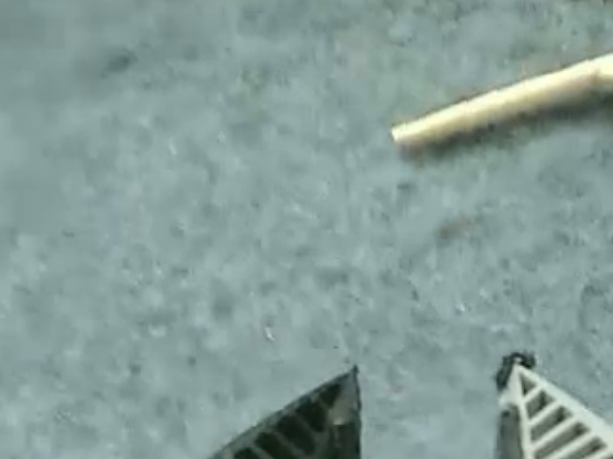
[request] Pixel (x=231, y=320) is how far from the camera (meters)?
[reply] around 0.211 meters
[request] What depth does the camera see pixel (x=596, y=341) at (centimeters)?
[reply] around 17.2 centimeters
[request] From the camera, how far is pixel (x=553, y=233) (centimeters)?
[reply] around 18.2 centimeters
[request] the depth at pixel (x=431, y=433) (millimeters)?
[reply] around 182 millimeters
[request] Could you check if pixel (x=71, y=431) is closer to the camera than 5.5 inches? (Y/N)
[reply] N
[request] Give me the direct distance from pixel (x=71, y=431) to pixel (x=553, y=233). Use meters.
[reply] around 0.130 meters
